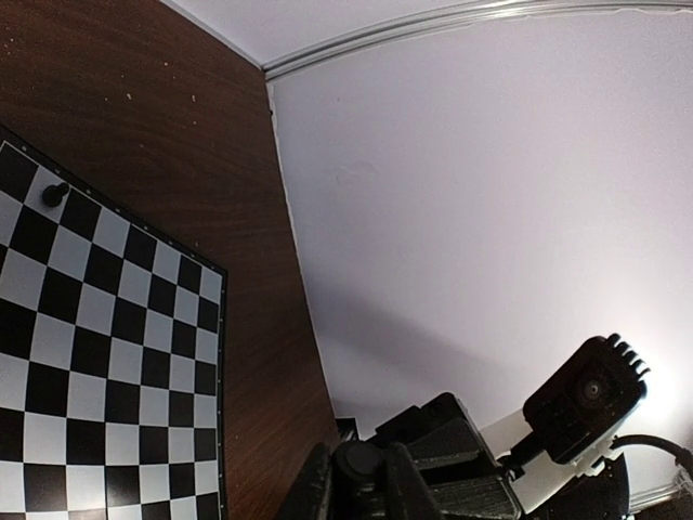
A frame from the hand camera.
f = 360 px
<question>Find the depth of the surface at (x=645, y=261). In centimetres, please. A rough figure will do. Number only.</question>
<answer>51</answer>
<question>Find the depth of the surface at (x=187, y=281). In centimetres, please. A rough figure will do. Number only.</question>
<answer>32</answer>
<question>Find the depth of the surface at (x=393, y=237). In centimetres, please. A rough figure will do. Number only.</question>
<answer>63</answer>
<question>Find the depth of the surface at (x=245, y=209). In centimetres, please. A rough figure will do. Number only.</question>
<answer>47</answer>
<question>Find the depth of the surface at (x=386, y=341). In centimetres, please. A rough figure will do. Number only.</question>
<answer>64</answer>
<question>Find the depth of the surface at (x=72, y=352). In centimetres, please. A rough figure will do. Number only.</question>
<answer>19</answer>
